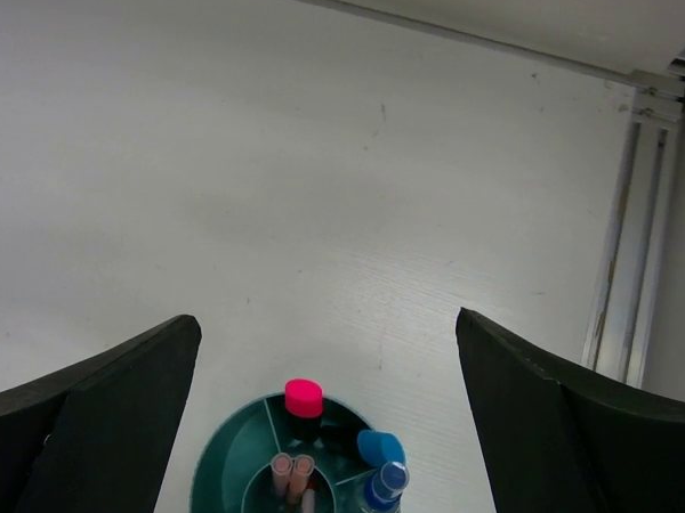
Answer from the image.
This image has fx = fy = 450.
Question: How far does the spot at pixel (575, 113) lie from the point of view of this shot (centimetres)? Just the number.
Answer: 50.1

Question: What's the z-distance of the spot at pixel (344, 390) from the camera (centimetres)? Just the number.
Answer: 42.3

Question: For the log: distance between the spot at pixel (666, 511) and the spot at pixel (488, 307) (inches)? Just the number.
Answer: 15.7

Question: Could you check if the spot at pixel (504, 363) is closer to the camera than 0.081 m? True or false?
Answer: False

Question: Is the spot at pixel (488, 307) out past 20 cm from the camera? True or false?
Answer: True

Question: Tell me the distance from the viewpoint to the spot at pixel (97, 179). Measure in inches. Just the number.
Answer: 19.6

